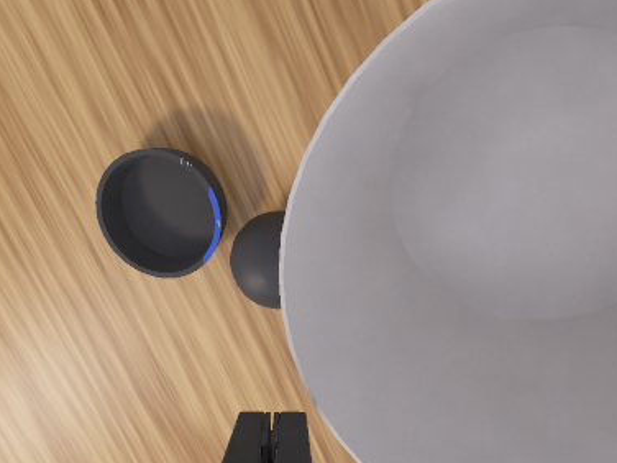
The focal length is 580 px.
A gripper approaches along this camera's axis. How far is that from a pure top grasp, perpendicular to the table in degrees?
22

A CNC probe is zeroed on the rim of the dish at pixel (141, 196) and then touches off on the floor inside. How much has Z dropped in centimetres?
1.4

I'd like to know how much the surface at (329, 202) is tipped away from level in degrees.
82

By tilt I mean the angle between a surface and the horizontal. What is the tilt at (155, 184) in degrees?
0

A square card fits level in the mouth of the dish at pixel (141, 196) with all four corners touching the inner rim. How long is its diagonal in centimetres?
5.6

